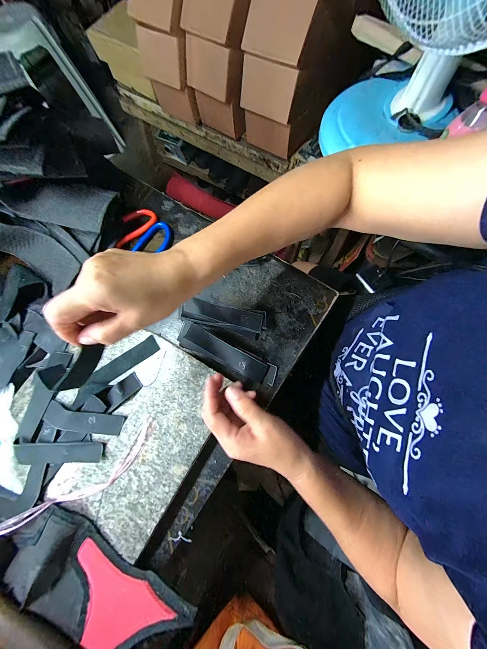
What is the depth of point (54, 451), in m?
0.29
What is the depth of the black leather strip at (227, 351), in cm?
32.5
